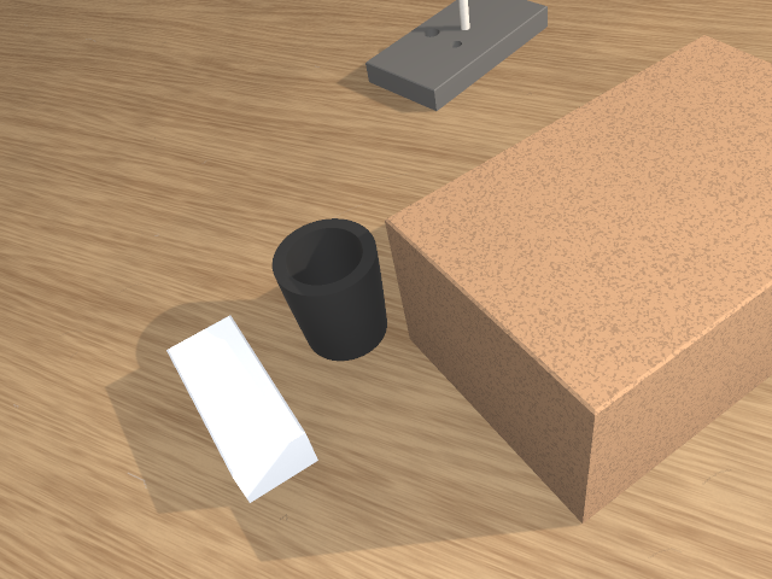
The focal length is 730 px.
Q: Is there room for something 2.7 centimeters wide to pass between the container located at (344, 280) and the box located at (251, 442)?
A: no
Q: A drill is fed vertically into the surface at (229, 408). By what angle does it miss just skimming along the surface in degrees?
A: 90
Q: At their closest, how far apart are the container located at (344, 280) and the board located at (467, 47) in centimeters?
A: 12.5
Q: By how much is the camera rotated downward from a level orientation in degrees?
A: 48
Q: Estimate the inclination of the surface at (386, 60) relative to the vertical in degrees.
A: 90
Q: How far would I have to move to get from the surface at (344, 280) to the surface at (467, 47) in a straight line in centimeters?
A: 19.4
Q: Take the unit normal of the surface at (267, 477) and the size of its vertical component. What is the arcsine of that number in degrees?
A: 0
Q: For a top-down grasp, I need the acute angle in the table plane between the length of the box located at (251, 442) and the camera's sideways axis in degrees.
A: 58
